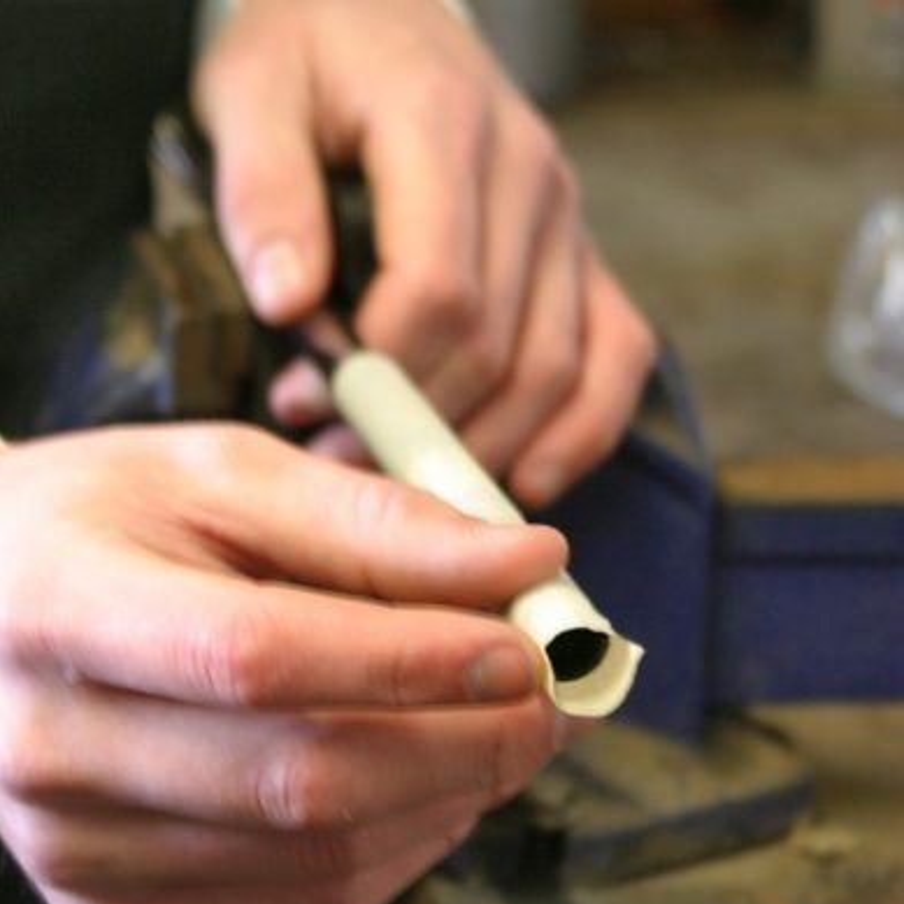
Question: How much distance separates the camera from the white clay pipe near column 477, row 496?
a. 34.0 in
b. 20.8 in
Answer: b

